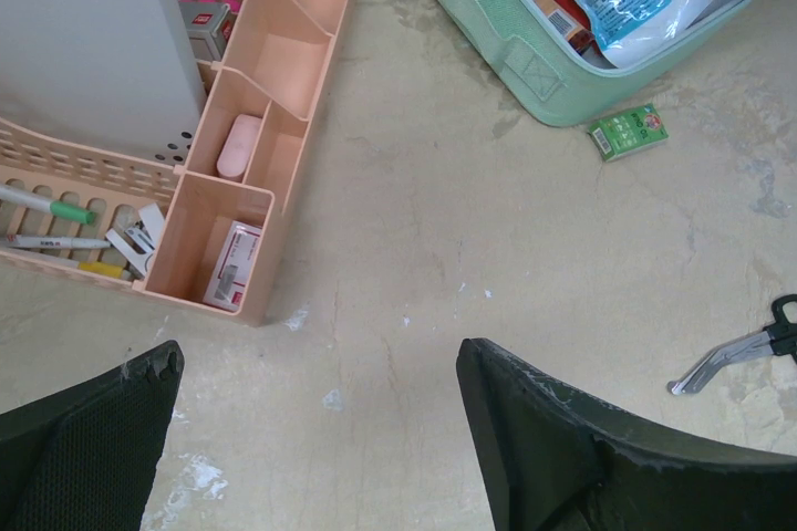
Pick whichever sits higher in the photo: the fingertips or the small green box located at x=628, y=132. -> the small green box located at x=628, y=132
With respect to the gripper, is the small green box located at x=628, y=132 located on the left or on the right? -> right
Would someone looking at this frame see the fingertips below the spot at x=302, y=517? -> no
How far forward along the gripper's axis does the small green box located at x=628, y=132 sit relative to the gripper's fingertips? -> 28 centimetres
